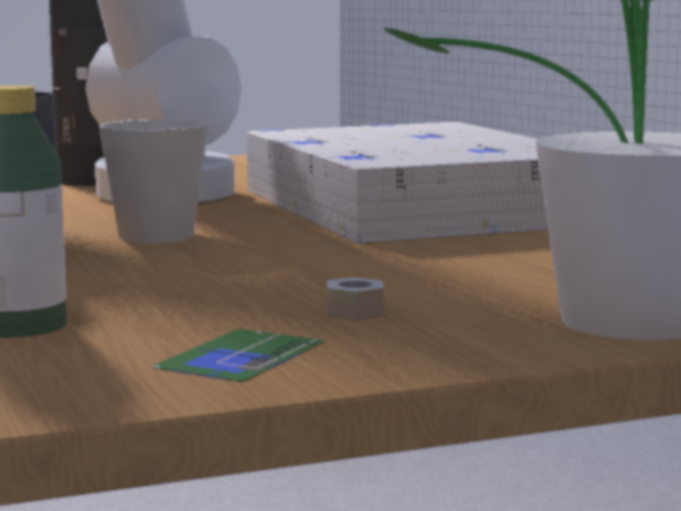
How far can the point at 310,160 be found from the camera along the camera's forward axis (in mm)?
1081

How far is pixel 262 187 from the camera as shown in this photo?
1.205 meters

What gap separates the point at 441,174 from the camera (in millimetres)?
1011

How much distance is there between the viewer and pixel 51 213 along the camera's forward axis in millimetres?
732

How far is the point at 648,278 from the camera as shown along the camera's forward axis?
0.720 meters

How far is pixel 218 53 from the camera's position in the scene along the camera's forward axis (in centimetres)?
117.4

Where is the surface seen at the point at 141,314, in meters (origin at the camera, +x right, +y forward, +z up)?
(-0.116, 0.784, -0.034)

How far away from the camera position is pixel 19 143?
719 millimetres

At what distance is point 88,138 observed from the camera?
50.11 inches

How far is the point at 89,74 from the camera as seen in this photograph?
1199 mm
